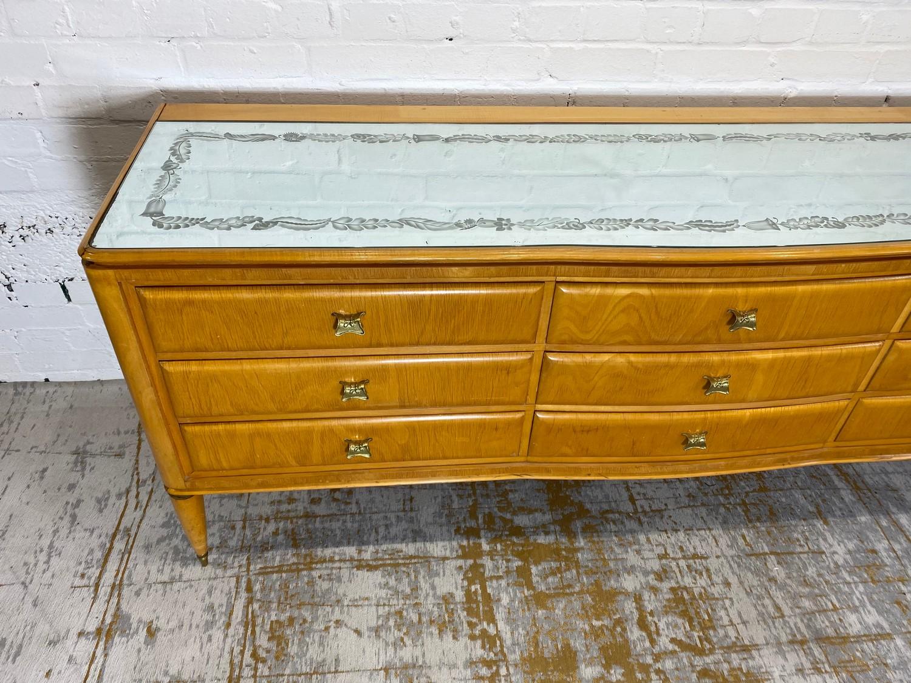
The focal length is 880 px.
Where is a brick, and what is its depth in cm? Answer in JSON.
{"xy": [114, 60], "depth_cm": 152.3}
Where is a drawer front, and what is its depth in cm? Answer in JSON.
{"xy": [340, 315], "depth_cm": 128.1}
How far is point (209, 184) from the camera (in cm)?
133.2
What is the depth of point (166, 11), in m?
1.48
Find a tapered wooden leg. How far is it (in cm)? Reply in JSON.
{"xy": [193, 523], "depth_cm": 153.5}
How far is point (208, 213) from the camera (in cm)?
127.6
